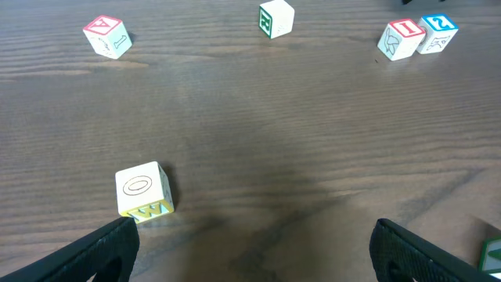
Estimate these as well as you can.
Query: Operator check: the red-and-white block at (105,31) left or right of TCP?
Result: That's left.
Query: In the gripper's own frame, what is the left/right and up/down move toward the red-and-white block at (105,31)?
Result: Move the gripper 153 mm to the left and 60 mm up.
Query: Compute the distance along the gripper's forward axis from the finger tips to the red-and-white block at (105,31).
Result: Around 214 mm to go.
